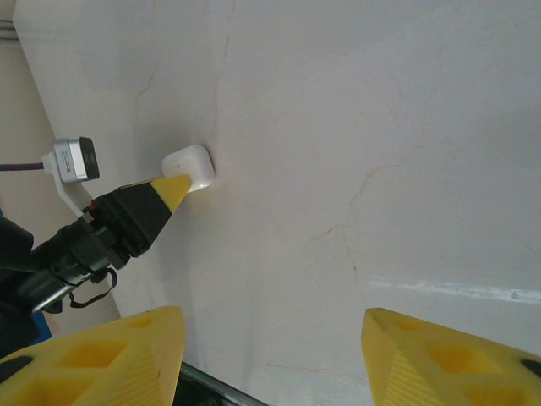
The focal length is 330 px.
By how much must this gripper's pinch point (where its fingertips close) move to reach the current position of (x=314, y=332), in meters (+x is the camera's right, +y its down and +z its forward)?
(0.042, 0.089, 0.217)

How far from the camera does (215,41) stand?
288 mm

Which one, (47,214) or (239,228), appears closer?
(239,228)

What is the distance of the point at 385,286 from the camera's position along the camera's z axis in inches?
9.47

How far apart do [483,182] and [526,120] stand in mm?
36

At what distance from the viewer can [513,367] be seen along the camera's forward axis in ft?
0.198

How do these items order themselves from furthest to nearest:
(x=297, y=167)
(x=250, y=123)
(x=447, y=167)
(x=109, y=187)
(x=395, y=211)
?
(x=109, y=187) > (x=250, y=123) > (x=297, y=167) > (x=395, y=211) > (x=447, y=167)

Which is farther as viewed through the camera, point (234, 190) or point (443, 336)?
point (234, 190)

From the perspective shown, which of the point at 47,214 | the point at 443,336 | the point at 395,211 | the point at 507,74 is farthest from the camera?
the point at 47,214

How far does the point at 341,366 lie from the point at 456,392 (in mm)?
274

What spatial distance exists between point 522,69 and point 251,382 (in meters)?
0.422

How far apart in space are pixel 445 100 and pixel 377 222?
8.9 cm

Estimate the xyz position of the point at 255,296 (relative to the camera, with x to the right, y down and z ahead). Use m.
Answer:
(-0.013, 0.103, 0.358)

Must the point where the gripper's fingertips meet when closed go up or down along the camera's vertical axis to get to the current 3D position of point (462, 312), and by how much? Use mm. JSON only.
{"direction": "down", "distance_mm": 36}

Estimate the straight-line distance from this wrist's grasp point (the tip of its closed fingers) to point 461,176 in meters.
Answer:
0.149

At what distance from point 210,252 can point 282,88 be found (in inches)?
8.63

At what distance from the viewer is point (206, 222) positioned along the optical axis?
382 millimetres

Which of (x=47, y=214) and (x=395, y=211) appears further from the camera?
(x=47, y=214)

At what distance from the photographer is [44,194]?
0.724 meters

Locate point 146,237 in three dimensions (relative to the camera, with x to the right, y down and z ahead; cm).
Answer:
(-10.9, 3.2, 29.6)

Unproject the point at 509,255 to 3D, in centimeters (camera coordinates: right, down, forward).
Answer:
(13.3, 3.0, 18.0)

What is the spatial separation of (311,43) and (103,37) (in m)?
0.331

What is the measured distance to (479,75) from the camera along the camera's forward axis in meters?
0.166

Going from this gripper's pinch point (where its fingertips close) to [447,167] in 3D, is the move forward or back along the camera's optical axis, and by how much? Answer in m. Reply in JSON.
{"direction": "forward", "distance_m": 0.095}

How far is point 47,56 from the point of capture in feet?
1.929

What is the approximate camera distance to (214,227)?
1.227ft

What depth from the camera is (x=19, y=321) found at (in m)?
0.301
